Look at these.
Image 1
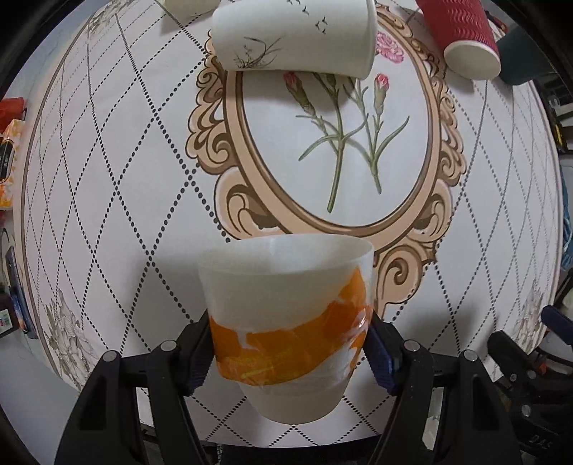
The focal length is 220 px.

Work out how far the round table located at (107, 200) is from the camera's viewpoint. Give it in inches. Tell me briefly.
Somewhere near 4.9 inches.

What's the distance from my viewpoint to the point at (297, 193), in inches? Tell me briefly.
5.0 inches or so.

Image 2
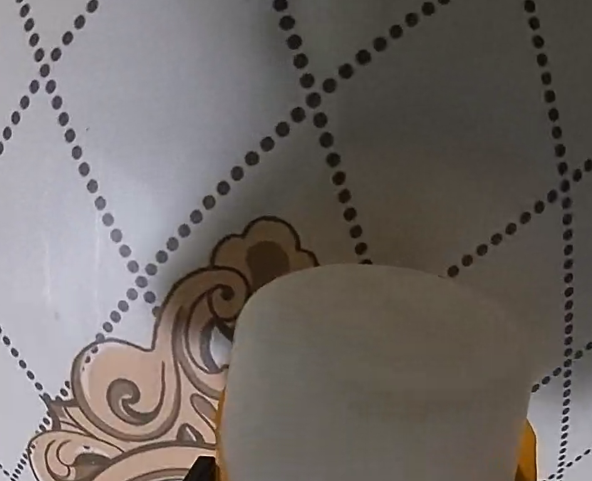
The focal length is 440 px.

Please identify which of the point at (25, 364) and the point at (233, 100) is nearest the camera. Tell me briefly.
Going with the point at (233, 100).

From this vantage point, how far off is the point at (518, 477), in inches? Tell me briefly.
Depth: 3.1 inches.

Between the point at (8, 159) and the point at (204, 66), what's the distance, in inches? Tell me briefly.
It's about 2.6 inches.

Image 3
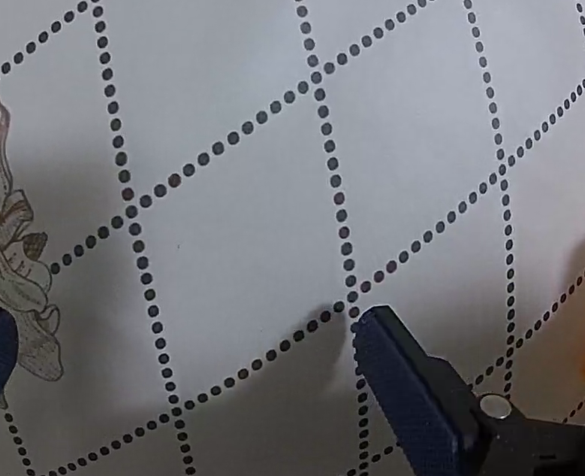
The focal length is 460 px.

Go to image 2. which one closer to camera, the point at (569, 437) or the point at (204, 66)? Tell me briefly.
The closer one is the point at (204, 66).

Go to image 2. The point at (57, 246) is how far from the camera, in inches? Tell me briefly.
Roughly 4.9 inches.

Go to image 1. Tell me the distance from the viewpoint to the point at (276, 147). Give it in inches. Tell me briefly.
It's about 4.9 inches away.

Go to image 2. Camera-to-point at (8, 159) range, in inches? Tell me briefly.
I'd estimate 4.5 inches.

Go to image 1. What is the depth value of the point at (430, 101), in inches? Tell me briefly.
4.8 inches from the camera.

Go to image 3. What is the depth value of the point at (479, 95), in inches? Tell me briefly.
Somewhere near 5.1 inches.

